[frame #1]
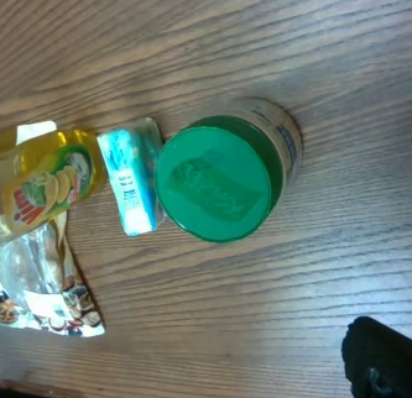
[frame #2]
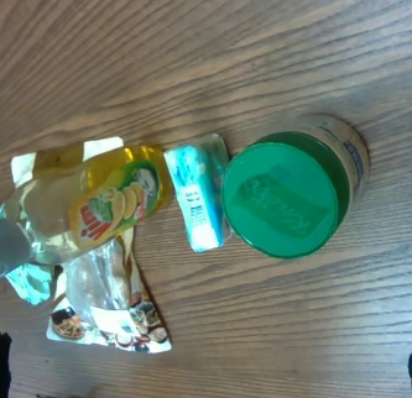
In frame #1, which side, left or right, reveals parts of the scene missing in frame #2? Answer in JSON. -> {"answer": "right"}
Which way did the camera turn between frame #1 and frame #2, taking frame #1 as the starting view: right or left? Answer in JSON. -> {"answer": "left"}
